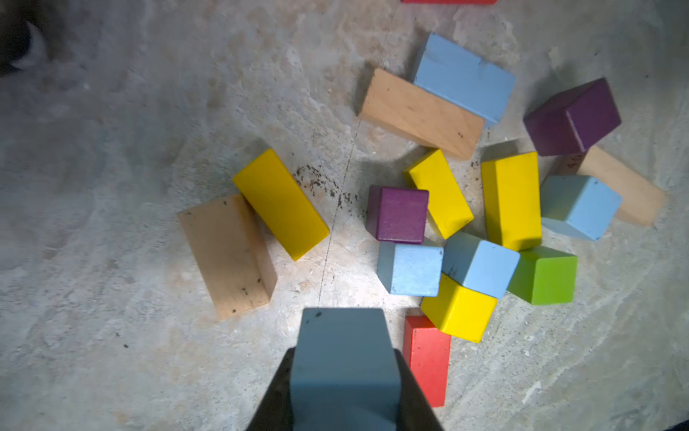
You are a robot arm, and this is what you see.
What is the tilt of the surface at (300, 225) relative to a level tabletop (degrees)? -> 1°
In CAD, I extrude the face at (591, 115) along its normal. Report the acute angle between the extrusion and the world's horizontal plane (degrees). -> 89°
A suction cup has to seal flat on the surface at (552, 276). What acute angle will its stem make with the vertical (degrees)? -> 1°
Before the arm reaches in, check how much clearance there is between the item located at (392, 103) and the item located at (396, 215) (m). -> 0.027 m
